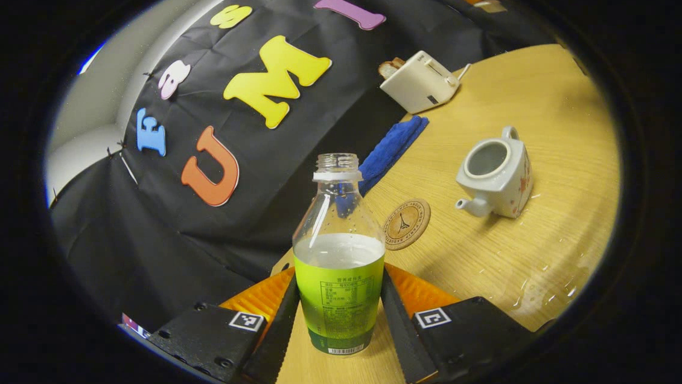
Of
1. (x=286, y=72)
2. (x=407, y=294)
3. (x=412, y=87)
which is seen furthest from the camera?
(x=286, y=72)

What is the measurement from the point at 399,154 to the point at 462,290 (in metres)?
0.345

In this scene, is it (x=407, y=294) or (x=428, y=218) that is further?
(x=428, y=218)

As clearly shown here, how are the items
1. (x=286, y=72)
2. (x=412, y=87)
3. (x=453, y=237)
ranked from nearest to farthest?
(x=453, y=237), (x=412, y=87), (x=286, y=72)

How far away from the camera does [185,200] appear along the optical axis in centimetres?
60.9

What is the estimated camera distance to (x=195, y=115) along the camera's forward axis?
53.4 centimetres

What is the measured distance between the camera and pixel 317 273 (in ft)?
0.316

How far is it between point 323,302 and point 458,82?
532mm

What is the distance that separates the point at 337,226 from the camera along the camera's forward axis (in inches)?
4.02

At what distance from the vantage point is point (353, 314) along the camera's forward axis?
97 millimetres

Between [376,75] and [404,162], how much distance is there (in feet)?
1.297

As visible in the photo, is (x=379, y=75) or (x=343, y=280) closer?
(x=343, y=280)

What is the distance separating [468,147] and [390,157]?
7.96 inches

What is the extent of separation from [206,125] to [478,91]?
32.90 inches

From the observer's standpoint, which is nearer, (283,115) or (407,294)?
(407,294)

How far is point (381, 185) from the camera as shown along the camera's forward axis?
392mm

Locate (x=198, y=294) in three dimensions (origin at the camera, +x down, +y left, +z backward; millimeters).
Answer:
(465, 553, -497)

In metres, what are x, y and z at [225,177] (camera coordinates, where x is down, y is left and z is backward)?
(-0.058, 0.412, -0.600)

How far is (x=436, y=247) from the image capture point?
17.2 centimetres

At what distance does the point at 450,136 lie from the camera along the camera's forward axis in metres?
0.282

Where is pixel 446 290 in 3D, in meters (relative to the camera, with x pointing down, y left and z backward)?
(0.094, -0.089, -0.125)

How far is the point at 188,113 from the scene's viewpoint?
530 millimetres

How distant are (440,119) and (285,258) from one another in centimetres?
67.4
